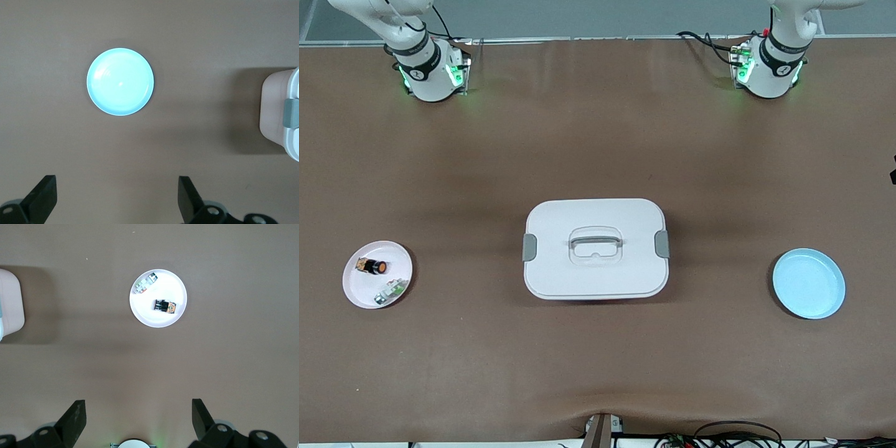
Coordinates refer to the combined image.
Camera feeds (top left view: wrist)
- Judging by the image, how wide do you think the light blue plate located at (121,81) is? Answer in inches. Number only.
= 7.4
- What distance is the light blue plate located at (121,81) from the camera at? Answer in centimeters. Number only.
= 58.3
